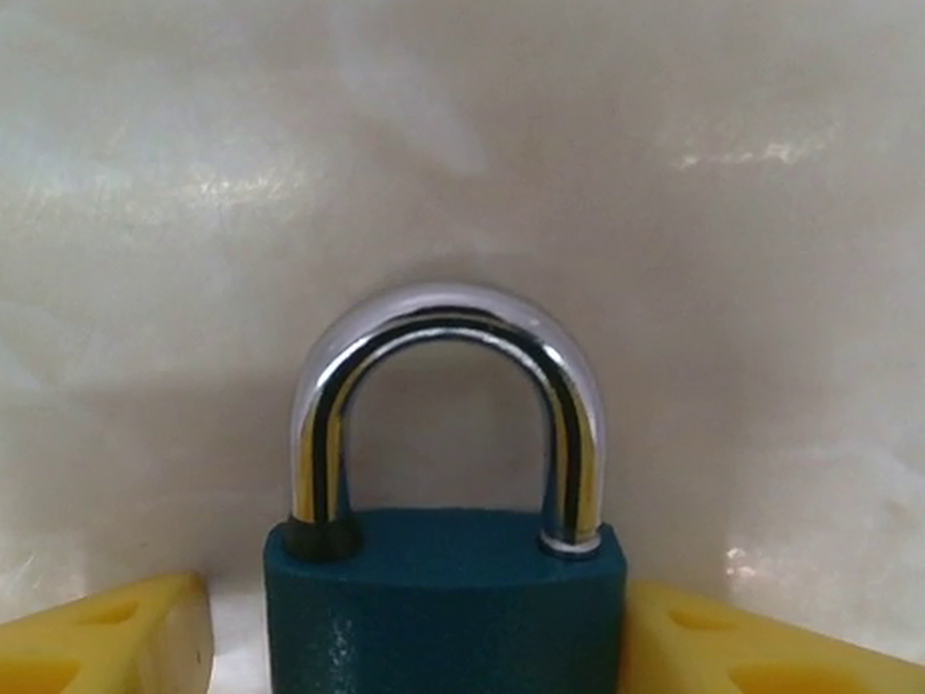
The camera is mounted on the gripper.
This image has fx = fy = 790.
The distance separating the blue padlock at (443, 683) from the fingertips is 1.6 cm.
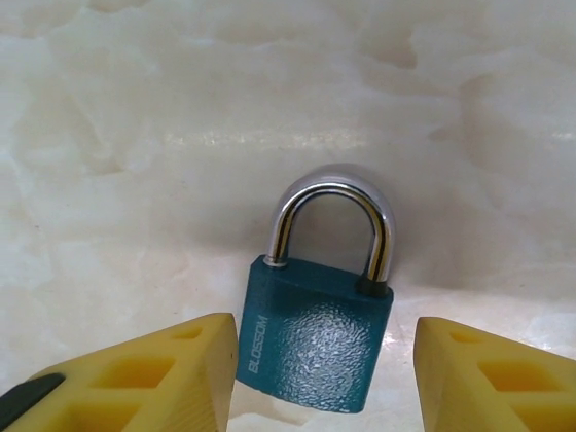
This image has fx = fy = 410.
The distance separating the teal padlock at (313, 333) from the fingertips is 0.9 cm.
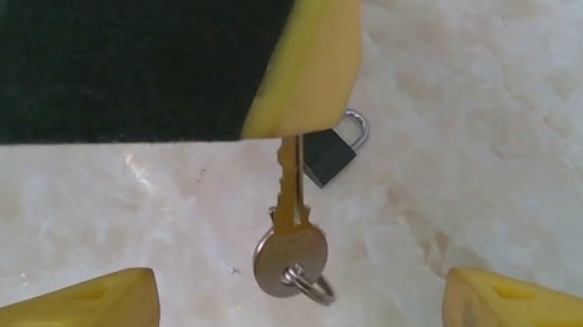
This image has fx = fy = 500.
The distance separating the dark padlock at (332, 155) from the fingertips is 19.5 cm.
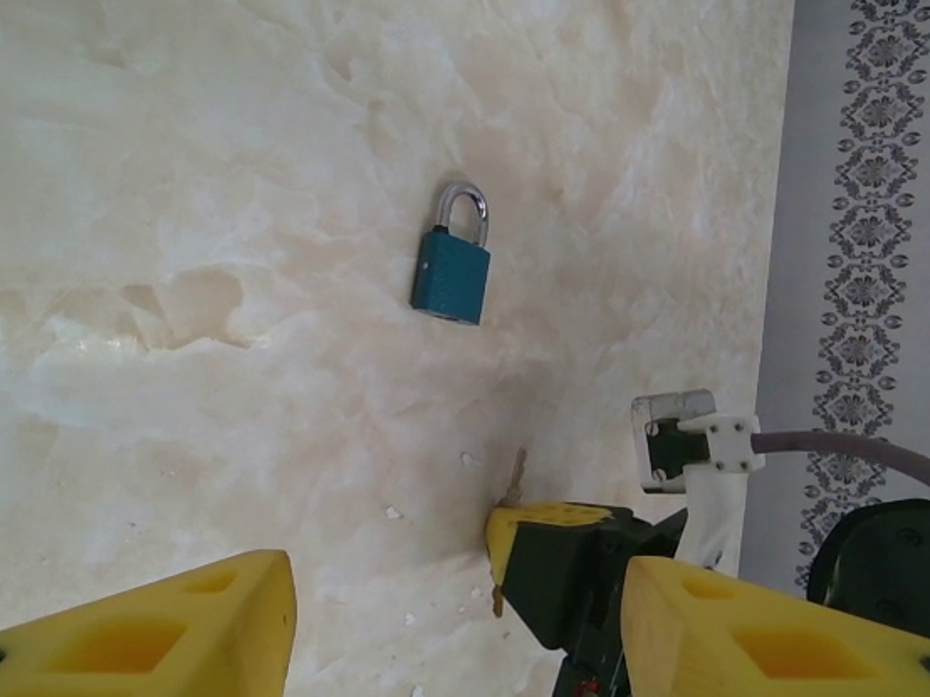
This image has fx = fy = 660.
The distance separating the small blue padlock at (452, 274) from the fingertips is 20.6 cm.
